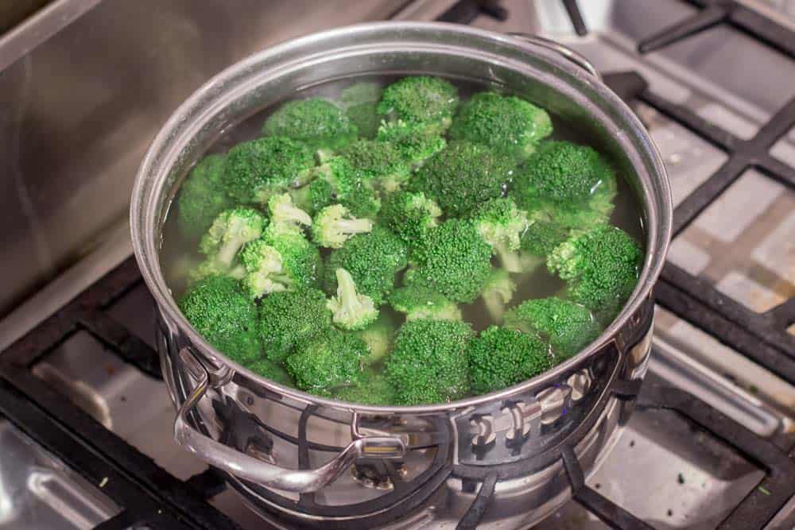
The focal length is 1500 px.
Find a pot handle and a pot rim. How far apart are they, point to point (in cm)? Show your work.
Pot handle: at (263, 467), depth ≈ 64.7 cm
Pot rim: at (193, 101), depth ≈ 75.3 cm
Difference in the image plane ≈ 17.6 cm
Depth difference = 75.3 − 64.7 = 10.6 cm
Total distance = √(difference in the image plane² + depth difference²) = √(17.6² + 10.6²) = 20.5 cm
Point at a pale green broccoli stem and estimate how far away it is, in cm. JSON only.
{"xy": [350, 304], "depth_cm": 72.9}
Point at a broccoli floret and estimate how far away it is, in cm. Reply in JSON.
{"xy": [502, 123], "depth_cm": 78.7}
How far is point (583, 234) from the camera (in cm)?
75.6
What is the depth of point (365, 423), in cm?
64.6
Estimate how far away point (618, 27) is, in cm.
104.1
